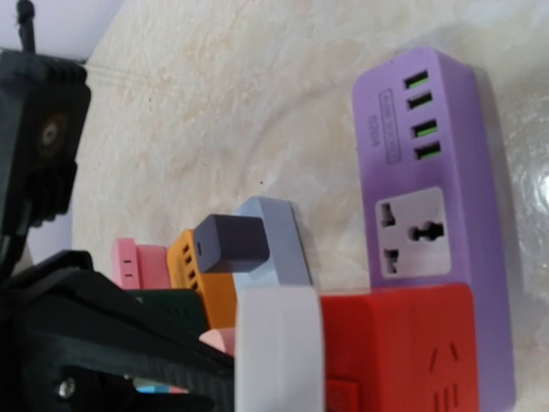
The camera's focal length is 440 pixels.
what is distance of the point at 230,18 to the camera Approx. 36.2cm.
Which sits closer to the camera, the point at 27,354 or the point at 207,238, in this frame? The point at 27,354.
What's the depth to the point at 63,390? Approx. 12.4cm.
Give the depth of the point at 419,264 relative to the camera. Approx. 16.7cm.
